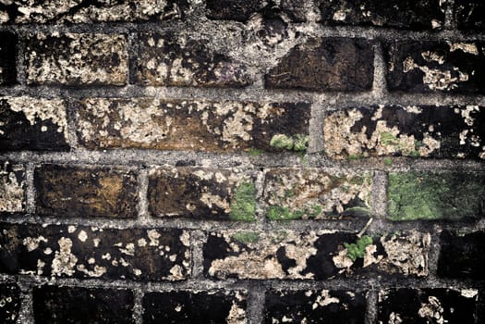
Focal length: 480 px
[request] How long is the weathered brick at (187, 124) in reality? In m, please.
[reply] It's 0.215 metres long.
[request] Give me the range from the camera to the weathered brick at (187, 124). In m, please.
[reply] Around 0.443 metres.
